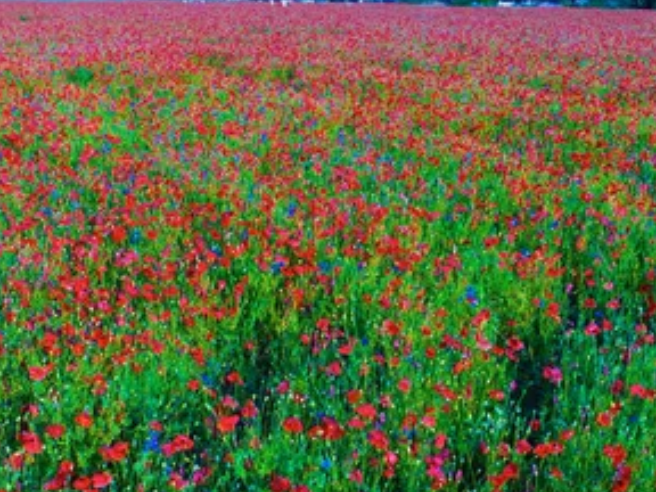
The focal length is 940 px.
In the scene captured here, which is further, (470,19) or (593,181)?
(470,19)

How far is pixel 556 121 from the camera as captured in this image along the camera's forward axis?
468 inches

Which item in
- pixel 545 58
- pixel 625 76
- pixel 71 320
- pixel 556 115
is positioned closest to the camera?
pixel 71 320

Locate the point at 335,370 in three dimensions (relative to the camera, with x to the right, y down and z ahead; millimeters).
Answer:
(38, 572, 4296)

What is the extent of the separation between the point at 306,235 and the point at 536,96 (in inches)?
326

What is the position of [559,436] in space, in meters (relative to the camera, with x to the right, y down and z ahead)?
(0.96, 0.79, 3.81)

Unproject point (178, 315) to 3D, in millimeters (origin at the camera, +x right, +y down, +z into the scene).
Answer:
(-825, 391, 5253)

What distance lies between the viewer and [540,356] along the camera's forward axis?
207 inches

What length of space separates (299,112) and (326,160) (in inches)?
128

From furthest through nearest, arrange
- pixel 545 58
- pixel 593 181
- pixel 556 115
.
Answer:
1. pixel 545 58
2. pixel 556 115
3. pixel 593 181

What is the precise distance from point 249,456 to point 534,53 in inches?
752

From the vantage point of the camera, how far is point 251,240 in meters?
6.43

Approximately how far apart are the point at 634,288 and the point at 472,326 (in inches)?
73.2

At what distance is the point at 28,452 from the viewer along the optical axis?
142 inches

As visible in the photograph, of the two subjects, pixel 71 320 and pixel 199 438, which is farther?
pixel 71 320

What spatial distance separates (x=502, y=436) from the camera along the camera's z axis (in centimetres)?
401

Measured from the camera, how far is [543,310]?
18.4 ft

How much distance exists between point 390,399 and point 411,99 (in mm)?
10128

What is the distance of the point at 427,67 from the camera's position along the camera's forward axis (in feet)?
60.6

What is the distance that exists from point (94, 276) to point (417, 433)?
289 cm

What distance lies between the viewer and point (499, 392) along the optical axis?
4208 mm

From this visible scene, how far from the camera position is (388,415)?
4049 mm

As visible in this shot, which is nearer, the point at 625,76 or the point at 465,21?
the point at 625,76
